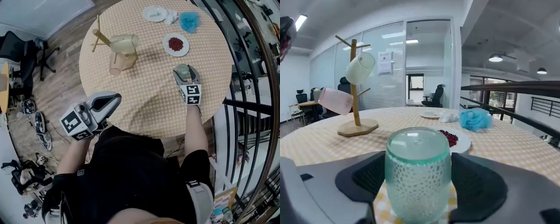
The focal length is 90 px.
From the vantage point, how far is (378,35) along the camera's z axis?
1545 mm

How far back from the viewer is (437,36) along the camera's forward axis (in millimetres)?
3036

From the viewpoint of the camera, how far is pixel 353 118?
17.02 inches

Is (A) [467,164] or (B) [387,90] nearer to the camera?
(A) [467,164]

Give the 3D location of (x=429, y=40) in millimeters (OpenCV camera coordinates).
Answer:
(409, -3066, 3322)

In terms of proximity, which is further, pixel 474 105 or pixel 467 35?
pixel 474 105

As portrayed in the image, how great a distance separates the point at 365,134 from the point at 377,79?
187.8 centimetres

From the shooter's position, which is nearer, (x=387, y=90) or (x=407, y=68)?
(x=387, y=90)

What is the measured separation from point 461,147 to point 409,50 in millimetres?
4996

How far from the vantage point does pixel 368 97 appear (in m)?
1.96

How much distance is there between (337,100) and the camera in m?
0.23

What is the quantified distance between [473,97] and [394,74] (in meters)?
4.50

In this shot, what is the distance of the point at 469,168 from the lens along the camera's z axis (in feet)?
0.21

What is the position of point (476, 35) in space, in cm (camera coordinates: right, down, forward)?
(223.0, -299.6, 262.9)

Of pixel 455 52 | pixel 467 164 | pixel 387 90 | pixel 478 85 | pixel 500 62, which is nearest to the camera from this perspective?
pixel 467 164

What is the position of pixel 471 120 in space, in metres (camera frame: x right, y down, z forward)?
(0.188, 0.033, 0.311)

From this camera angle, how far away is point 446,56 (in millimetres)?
1947

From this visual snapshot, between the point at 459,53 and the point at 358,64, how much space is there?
1728 millimetres

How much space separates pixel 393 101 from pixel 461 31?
2.04m

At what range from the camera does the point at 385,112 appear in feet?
1.82

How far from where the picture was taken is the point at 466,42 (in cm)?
324.6

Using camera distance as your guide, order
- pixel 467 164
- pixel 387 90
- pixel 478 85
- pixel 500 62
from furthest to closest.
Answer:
pixel 500 62
pixel 387 90
pixel 478 85
pixel 467 164

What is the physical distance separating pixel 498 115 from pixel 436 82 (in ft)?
14.75
